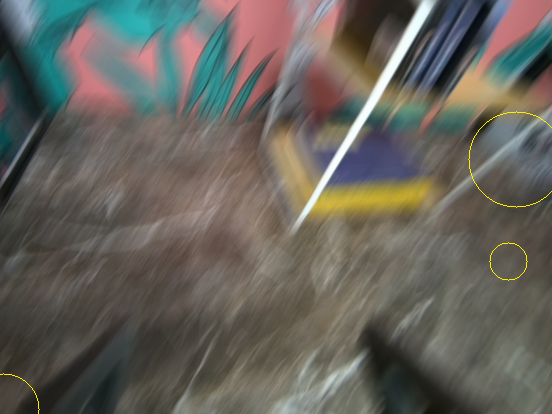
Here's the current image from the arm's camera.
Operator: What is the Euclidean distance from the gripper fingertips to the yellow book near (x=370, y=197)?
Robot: From the fingertips, the distance to the yellow book near (x=370, y=197) comes to 0.353 m.
